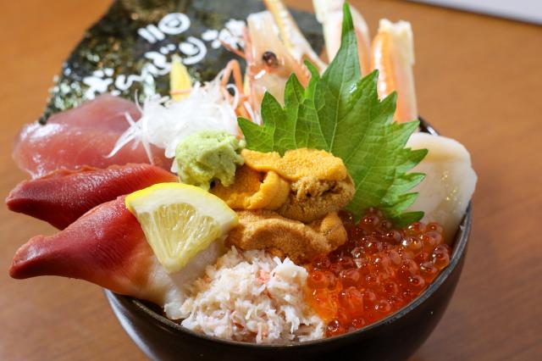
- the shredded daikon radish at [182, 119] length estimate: 2.2 in.
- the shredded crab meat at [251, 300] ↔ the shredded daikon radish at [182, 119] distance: 3.9 in.
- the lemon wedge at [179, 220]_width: 1.3 in.
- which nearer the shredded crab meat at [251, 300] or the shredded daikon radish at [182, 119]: The shredded crab meat.
